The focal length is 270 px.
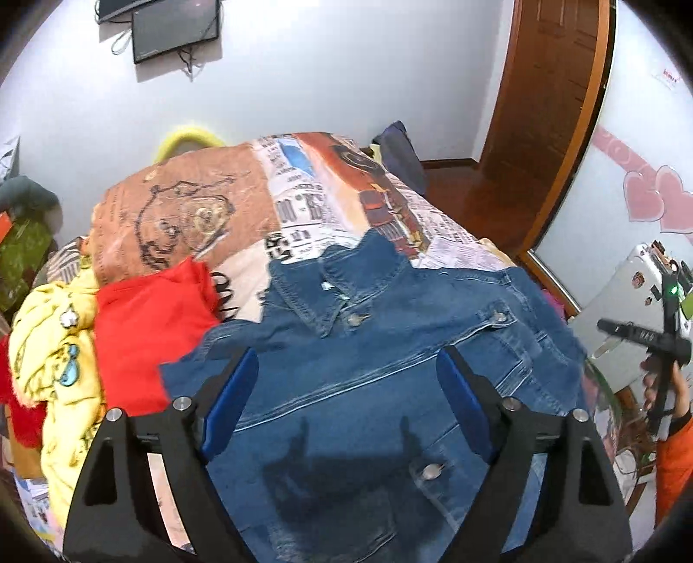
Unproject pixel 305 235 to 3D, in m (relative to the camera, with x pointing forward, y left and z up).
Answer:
(0.418, 0.066, 0.069)

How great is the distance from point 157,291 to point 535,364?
53.0cm

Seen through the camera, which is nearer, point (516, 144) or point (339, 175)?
point (339, 175)

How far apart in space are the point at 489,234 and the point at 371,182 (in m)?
1.070

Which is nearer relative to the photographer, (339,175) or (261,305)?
(261,305)

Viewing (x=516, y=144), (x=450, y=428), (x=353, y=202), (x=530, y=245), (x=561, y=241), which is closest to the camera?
(x=450, y=428)

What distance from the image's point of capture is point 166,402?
25.0 cm

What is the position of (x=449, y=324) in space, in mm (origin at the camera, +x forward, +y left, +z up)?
(321, -133, -58)

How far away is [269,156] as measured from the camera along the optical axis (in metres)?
0.571

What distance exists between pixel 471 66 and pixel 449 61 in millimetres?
235

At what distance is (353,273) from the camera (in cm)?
34.6

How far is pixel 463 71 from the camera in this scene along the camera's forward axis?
50.35 inches

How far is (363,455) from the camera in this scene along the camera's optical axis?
205mm

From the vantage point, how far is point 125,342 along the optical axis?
26.5 centimetres

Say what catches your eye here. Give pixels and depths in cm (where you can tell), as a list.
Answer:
- red garment (147, 329): 28.6 cm
- denim jacket (390, 347): 29.5 cm
- bed (186, 208): 44.8 cm
- yellow garment (52, 347)

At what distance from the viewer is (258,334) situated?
10.97 inches

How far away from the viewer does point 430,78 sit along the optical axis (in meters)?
1.262

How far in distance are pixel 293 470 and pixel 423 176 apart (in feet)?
5.137
